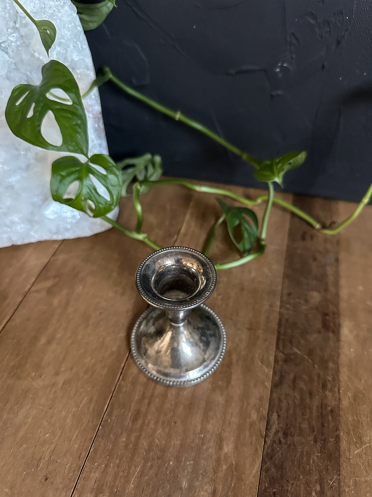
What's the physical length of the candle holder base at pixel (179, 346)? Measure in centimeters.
Around 8.2 centimeters
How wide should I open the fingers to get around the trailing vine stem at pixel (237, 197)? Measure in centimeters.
Around 0.5 centimeters
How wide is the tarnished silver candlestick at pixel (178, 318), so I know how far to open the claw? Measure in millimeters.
Around 69 millimeters
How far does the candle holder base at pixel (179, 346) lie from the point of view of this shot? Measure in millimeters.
Around 420 millimeters
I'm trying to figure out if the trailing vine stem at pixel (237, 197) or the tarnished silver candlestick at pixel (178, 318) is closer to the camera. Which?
The tarnished silver candlestick
